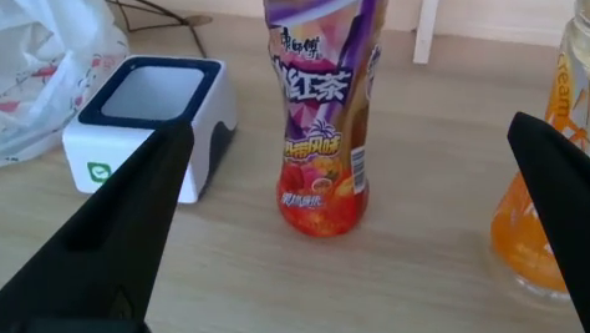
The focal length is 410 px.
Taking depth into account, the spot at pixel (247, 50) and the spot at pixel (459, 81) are 27.5 centimetres apart.
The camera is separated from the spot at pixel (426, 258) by 26.9 centimetres.
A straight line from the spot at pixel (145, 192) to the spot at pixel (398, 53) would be 48.0 centimetres long.
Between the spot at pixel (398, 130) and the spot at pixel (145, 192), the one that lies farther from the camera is the spot at pixel (398, 130).
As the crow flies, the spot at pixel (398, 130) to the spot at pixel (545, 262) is 19.5 centimetres.
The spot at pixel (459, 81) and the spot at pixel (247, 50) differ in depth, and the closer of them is the spot at pixel (459, 81).
